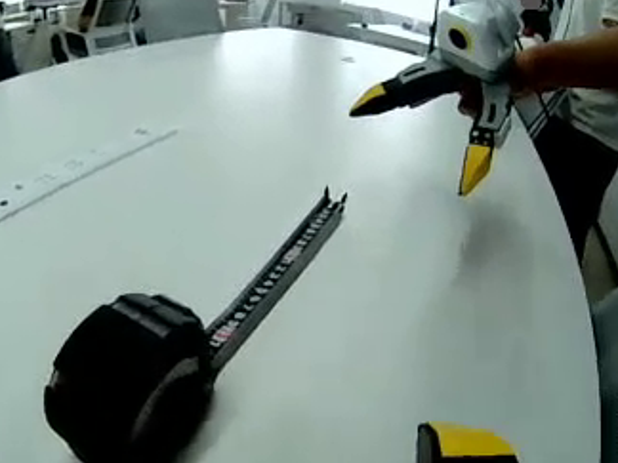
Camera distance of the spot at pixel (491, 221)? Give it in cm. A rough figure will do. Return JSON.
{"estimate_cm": 46}
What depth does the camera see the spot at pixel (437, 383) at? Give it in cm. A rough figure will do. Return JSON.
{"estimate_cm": 26}
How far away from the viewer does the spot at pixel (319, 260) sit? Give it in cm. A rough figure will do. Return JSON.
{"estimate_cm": 35}
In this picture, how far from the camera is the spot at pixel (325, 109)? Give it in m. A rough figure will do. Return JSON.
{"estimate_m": 0.71}
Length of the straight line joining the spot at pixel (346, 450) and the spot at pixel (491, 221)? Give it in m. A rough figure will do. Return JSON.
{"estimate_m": 0.35}
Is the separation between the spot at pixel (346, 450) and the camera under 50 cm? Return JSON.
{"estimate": true}
